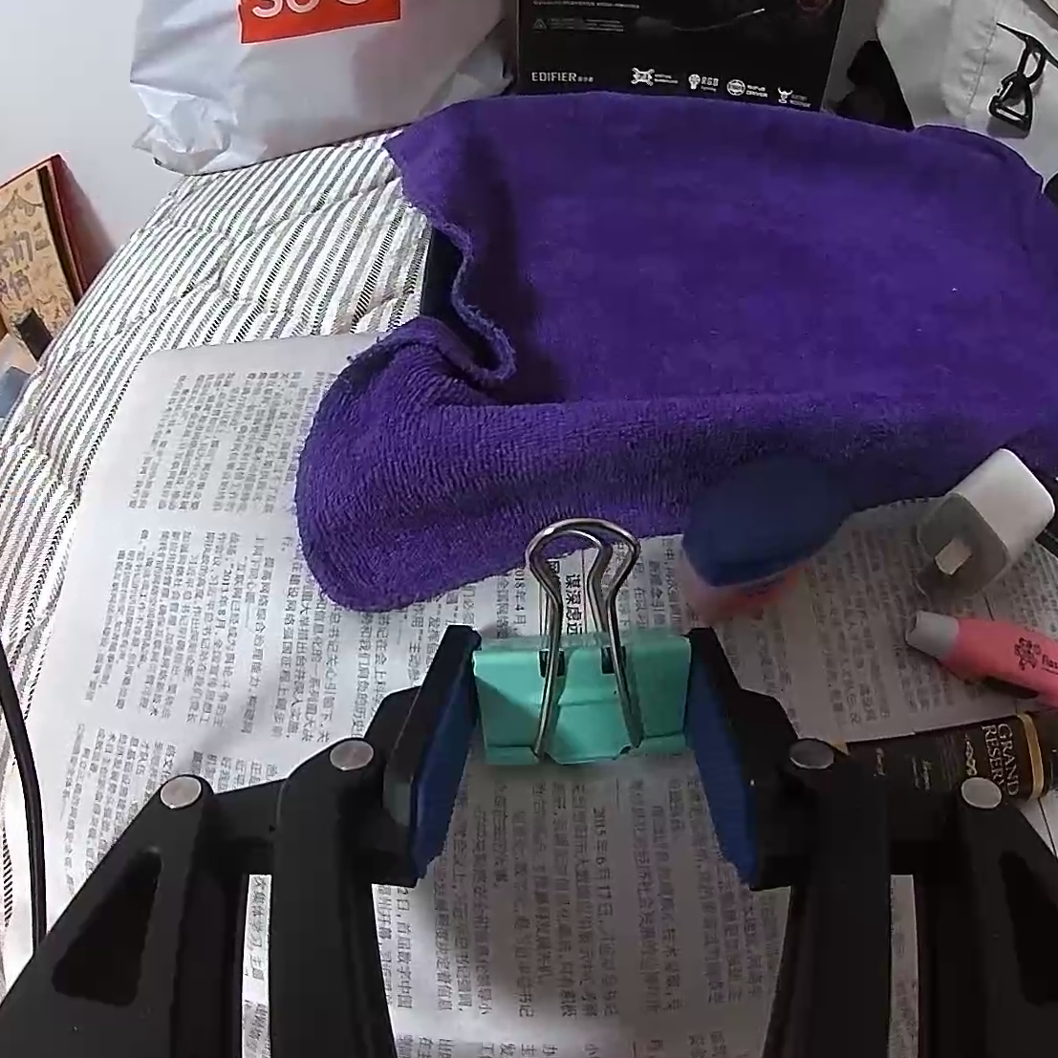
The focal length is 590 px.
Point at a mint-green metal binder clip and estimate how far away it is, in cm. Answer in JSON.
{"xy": [596, 696], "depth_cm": 10.5}
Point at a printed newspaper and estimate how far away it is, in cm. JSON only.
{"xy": [580, 924], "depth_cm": 9.1}
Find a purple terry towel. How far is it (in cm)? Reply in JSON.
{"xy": [686, 290], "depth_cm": 19.2}
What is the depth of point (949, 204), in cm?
25.2
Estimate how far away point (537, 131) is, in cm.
22.8
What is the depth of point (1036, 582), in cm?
13.7
